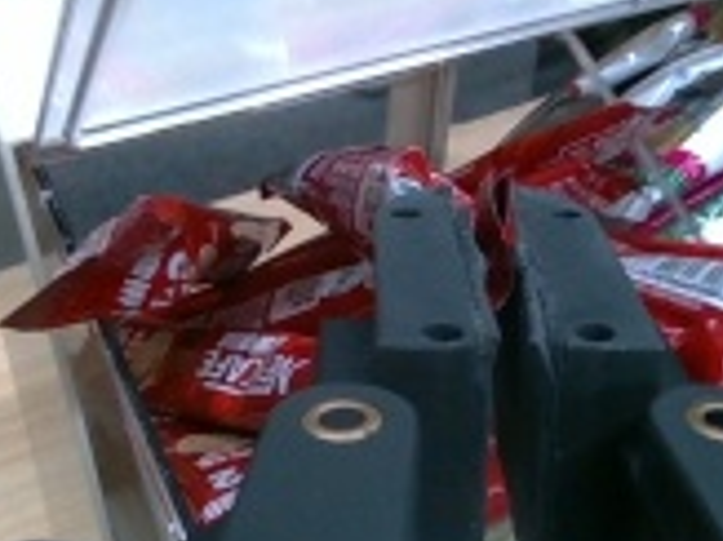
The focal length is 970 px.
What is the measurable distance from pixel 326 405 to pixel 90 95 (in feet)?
0.287

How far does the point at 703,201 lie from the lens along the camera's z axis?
23.6 cm

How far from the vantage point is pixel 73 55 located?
12.8 centimetres

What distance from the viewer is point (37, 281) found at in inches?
7.09

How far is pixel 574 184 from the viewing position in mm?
199

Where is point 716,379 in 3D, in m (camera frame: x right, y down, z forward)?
(0.064, 0.019, 0.173)

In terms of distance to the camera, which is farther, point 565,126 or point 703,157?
point 703,157

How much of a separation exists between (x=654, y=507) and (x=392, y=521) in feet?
0.069

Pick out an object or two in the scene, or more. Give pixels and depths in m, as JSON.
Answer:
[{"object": "red sachets", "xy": [153, 268], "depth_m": 0.181}]

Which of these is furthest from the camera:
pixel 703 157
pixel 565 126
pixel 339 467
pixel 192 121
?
pixel 703 157

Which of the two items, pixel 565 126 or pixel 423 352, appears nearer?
pixel 423 352

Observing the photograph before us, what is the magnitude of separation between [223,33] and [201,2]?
0.61 inches

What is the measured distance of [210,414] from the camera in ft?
0.601

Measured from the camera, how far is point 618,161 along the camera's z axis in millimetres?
211

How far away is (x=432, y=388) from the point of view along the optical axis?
0.257ft

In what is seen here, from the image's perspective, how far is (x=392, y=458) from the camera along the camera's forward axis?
0.066 metres

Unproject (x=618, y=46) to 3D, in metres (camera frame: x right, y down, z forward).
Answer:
(0.071, -0.062, 0.262)
